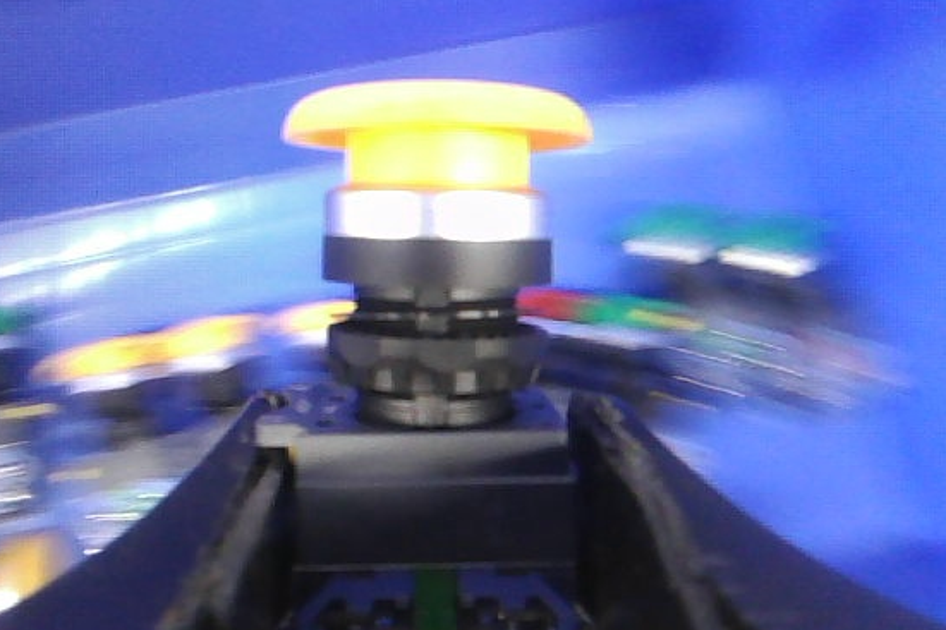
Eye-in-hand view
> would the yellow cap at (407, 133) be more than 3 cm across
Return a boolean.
false
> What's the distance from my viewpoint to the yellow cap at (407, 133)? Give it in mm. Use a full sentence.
Looking through the camera, the yellow cap at (407, 133) is about 95 mm away.
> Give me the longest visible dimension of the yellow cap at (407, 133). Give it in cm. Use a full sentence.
The longest visible dimension of the yellow cap at (407, 133) is 3.6 cm.
